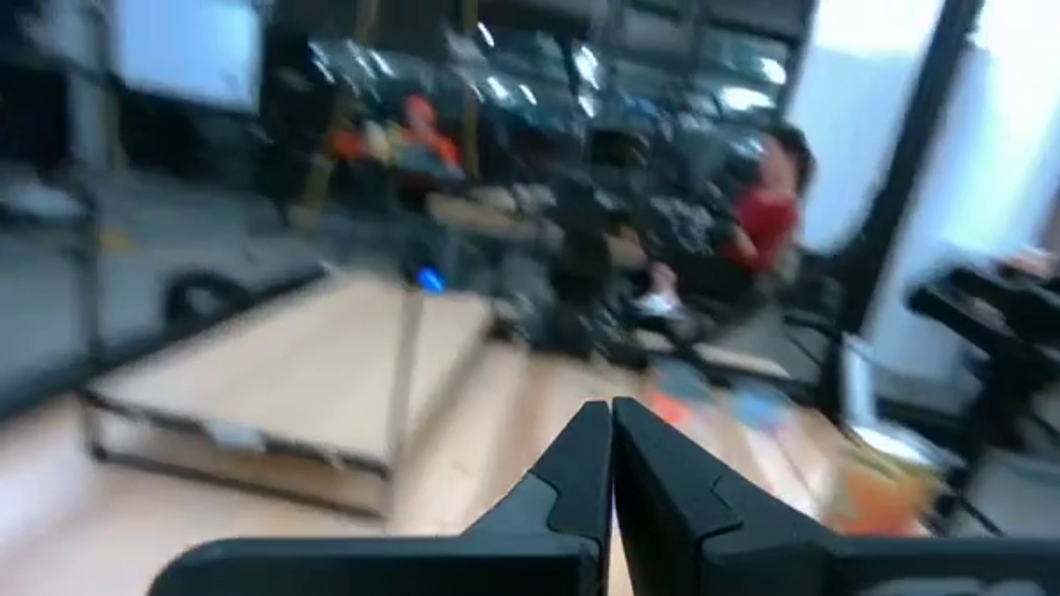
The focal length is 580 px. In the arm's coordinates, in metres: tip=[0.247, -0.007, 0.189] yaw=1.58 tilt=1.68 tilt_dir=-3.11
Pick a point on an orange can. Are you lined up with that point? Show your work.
Orange can: at (894, 466)
Where the gripper would land if lowered vertically: below the image
Error right in the image ≈ 0.262 m
Error up in the image ≈ 0.275 m
Image right, in the arm's axes = (cos(yaw), sin(yaw)) = (cos(1.58), sin(1.58)) = (-0.009, 1.000)
Image up, in the arm's axes = (-sin(yaw), cos(yaw)) = (-1.000, -0.009)
Move = error right · image right + error up · image up = 0.262 · (-0.009, 1.000) + 0.275 · (-1.000, -0.009) = (-0.277, 0.260) m
Goal = tip + move = (0.247, -0.007) + (-0.277, 0.260) = (-0.030, 0.253) m
Length of the move = √((-0.277)² + 0.260²) = 0.380 m
Lined up (within 0.02 m)? 0.380 ≥ 0.02, so no
